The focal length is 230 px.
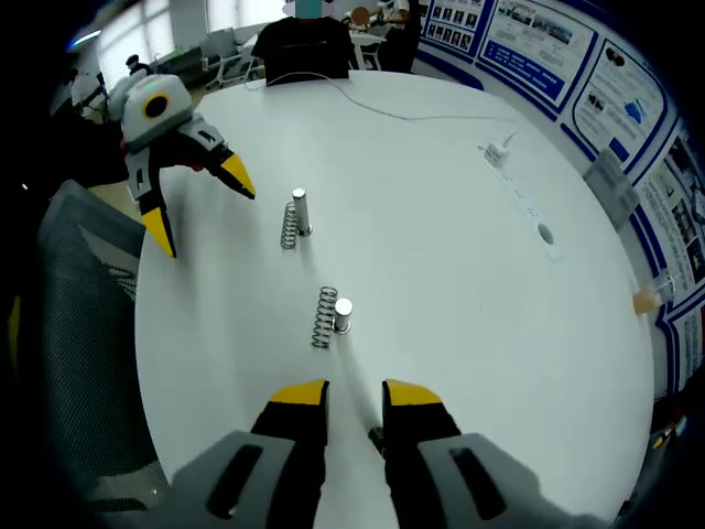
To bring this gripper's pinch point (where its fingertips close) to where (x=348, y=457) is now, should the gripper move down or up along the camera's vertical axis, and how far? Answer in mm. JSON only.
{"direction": "down", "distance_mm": 93}

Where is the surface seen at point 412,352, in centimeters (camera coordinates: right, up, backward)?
(5.0, -7.1, -19.5)

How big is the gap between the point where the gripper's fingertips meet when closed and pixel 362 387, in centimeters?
6.3

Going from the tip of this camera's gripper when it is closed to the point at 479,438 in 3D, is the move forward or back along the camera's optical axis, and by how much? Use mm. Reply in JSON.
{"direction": "back", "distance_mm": 78}

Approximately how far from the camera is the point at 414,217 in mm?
262

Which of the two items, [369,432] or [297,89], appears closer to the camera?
[369,432]

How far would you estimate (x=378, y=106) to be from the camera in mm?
393

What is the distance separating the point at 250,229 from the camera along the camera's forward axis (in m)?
0.233

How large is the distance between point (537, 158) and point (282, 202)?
63.1cm

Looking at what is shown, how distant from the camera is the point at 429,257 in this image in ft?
0.788

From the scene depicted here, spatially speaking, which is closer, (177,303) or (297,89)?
(177,303)

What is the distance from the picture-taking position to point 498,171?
1.121ft

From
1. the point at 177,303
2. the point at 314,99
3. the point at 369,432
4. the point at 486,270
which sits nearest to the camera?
the point at 369,432

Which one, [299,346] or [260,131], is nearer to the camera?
[299,346]

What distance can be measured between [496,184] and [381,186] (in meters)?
0.211

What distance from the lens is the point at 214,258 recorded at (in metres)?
0.214

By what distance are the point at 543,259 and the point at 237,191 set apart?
15.89 inches

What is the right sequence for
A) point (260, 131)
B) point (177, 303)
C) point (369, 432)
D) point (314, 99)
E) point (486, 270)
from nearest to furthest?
point (369, 432)
point (177, 303)
point (486, 270)
point (260, 131)
point (314, 99)

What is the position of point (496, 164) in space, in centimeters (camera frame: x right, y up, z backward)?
(25.6, 19.8, -33.8)

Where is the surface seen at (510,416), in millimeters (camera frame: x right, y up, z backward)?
(162, -151, -169)

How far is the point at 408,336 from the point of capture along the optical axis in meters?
0.201

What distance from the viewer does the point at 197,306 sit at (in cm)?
19.0

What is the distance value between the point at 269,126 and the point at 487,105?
0.710m

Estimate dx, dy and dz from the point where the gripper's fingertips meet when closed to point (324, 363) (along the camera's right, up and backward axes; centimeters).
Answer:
(-3.1, -1.4, -5.8)

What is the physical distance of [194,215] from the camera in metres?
0.235

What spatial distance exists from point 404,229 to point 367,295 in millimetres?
90

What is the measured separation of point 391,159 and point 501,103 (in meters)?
0.823
